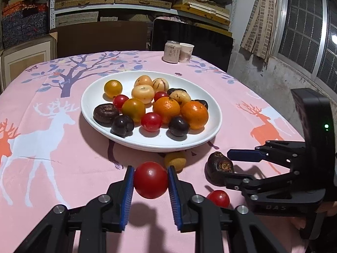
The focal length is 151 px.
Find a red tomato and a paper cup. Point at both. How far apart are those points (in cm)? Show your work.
Red tomato: pixel (150, 179), depth ~ 10.8 cm
Paper cup: pixel (186, 52), depth ~ 56.1 cm
Offset across the image ~ 40.8 cm
Depth offset = 56.1 - 10.8 = 45.3 cm
Total distance = sqrt(offset across the image**2 + depth offset**2) = sqrt(40.8**2 + 45.3**2) = 61.0 cm
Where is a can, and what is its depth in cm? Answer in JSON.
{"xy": [171, 51], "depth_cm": 53.3}
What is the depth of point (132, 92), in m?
0.270
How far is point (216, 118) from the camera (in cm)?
24.6
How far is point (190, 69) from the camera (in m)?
0.541
